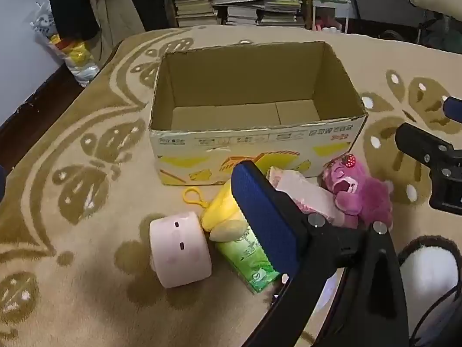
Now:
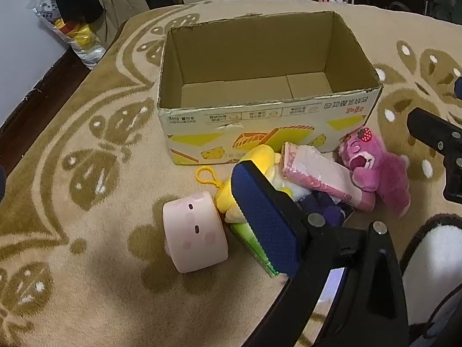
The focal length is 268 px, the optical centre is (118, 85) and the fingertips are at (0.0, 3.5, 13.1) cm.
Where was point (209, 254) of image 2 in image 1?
[193, 270]
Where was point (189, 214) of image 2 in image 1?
[175, 231]
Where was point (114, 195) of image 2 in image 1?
[102, 211]
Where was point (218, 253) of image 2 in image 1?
[202, 270]
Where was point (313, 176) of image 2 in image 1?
[297, 199]
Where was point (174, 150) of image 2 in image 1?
[163, 171]
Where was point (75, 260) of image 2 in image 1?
[61, 271]
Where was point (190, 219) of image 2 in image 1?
[176, 236]
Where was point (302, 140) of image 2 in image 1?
[287, 165]
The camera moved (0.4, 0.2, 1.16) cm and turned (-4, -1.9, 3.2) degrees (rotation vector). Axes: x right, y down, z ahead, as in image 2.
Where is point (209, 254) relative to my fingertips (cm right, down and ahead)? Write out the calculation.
Match in image 1: (193, 270)
Lens distortion: too large to triangulate
Depth by eye ≈ 19.5 cm
Right of the camera ≈ 8.1 cm
Down from the camera ≈ 15.1 cm
Offset = (right, down, depth) - fingertips = (8.1, 15.1, 19.5) - (0.0, 3.5, 13.1) = (8.1, 11.6, 6.4) cm
Between the fingers? no
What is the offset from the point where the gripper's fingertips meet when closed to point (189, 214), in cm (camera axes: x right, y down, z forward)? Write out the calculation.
Match in image 1: (175, 231)
Lens distortion: too large to triangulate
Depth by eye ≈ 22.2 cm
Right of the camera ≈ 6.7 cm
Down from the camera ≈ 11.9 cm
Offset = (right, down, depth) - fingertips = (6.7, 11.9, 22.2) - (0.0, 3.5, 13.1) = (6.7, 8.4, 9.1) cm
Between the fingers? no
